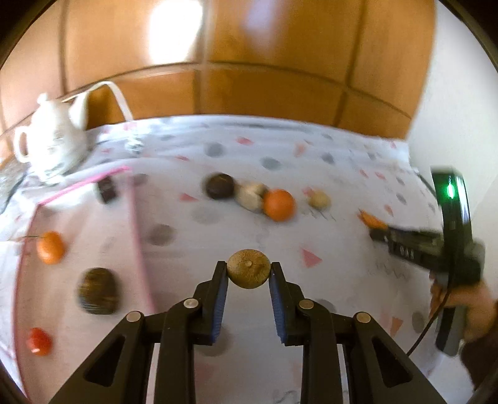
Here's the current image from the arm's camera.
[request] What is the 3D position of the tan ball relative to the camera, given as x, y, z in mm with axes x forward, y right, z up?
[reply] (251, 99, 23)
